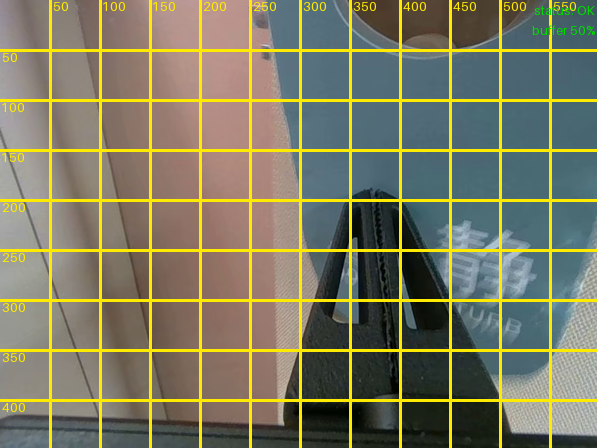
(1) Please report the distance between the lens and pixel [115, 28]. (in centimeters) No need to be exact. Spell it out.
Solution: Thirty-nine centimetres
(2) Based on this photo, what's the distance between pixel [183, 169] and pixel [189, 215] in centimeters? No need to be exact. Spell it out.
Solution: Six centimetres
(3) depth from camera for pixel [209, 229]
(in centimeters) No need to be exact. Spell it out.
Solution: Forty-four centimetres
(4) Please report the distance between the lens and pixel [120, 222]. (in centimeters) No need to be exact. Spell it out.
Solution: Fifty-two centimetres
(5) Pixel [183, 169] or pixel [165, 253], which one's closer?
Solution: Pixel [183, 169]
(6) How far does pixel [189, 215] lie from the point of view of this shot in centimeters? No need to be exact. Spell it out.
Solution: Forty-five centimetres
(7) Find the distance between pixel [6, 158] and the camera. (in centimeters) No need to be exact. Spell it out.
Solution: Thirty-nine centimetres
